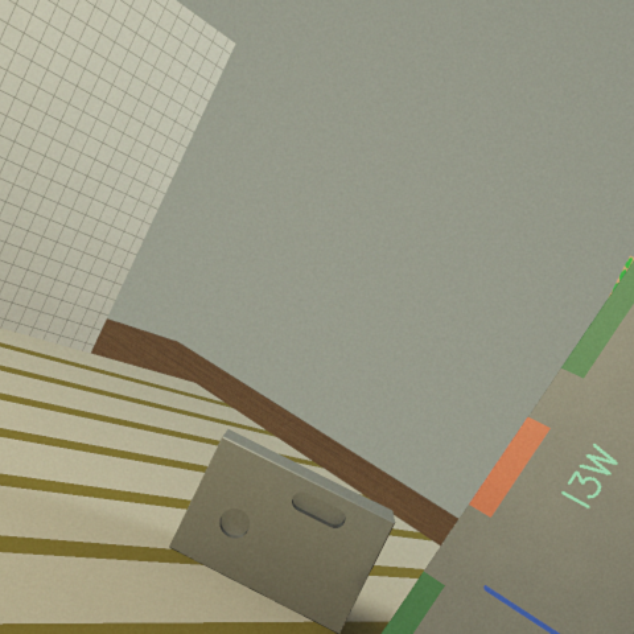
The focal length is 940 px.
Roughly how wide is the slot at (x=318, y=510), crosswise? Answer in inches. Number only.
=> 0.3
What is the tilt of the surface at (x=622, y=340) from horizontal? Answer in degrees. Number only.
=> 70
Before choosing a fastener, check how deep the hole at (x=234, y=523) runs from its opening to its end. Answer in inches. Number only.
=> 0.2
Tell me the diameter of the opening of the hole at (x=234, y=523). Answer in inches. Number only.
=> 0.5
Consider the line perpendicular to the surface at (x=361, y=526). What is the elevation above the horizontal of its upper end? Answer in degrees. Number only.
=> 0
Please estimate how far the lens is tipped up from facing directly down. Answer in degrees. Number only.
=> 88
